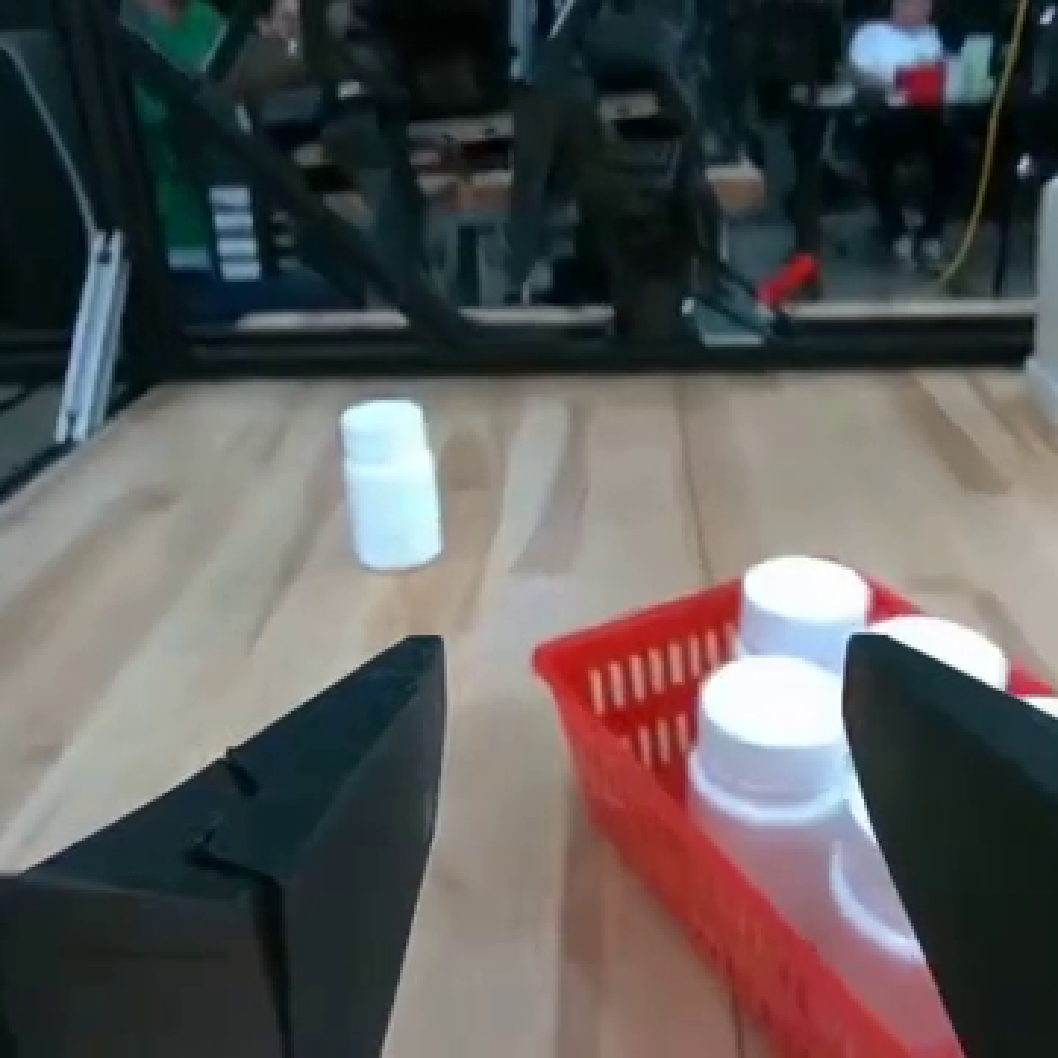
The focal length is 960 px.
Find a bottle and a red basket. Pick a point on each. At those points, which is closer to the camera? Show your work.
Bottle: pixel (389, 468), depth ~ 41.7 cm
Red basket: pixel (624, 671), depth ~ 29.1 cm
Comparison: 29.1 < 41.7
Closer to the camera: red basket
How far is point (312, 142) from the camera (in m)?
0.42
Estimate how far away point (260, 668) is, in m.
0.37
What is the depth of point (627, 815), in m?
0.26
